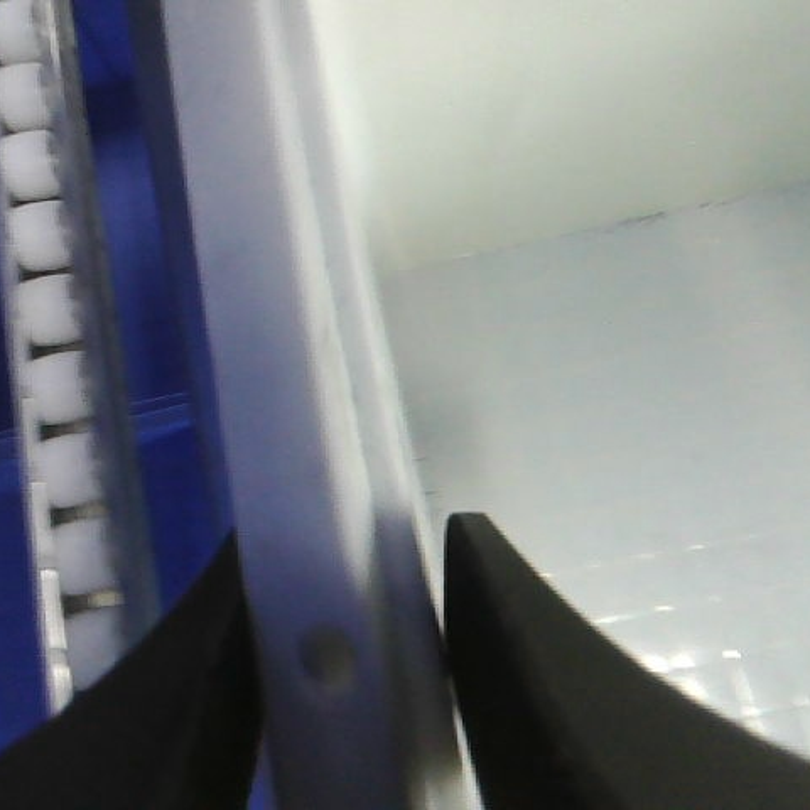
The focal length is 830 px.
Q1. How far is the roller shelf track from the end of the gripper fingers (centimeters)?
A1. about 23.0 centimetres

